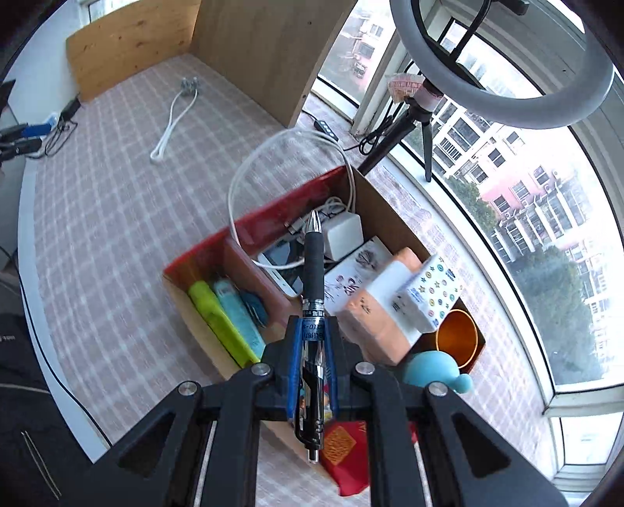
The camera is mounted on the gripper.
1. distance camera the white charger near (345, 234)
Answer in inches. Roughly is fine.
Roughly 12 inches from the viewpoint.
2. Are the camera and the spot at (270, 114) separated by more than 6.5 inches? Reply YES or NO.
YES
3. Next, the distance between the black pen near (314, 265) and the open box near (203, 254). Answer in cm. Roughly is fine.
14 centimeters
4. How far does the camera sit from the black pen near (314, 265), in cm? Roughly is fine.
The camera is 13 centimeters from the black pen near (314, 265).
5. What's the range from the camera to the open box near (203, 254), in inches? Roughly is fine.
Around 9 inches.
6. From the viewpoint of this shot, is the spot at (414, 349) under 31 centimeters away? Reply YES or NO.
YES
